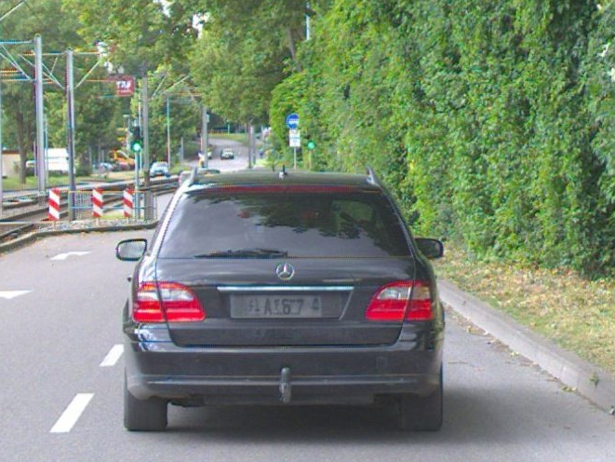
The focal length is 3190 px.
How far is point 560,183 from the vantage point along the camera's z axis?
115 ft

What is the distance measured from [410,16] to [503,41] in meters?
14.8

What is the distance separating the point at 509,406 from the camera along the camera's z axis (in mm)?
19777

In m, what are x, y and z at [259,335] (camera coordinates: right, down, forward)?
(-0.25, 0.54, 16.54)

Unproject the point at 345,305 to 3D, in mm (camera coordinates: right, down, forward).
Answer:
(196, 380, 16521)

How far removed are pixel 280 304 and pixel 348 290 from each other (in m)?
0.36

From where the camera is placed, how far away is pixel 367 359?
54.5ft

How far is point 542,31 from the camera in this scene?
3562 centimetres

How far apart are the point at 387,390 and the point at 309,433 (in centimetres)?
153

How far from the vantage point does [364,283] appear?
16.6 m

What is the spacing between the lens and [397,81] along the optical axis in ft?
184

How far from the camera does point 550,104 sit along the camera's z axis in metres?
35.4

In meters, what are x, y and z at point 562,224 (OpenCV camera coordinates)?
(2.88, -0.07, 35.97)

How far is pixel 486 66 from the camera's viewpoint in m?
41.0

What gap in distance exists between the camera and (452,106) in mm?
50228

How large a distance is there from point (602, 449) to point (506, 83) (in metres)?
21.3
